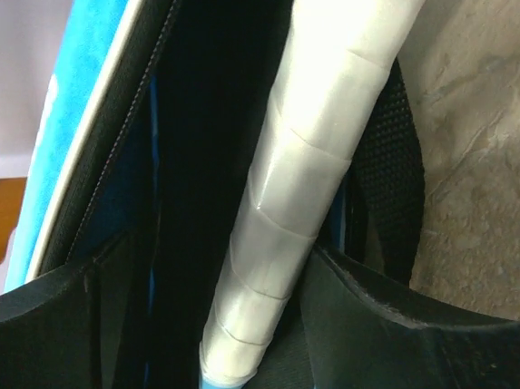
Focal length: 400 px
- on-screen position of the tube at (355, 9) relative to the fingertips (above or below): above
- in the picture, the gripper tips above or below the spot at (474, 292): above
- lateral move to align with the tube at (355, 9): 30 millimeters to the right
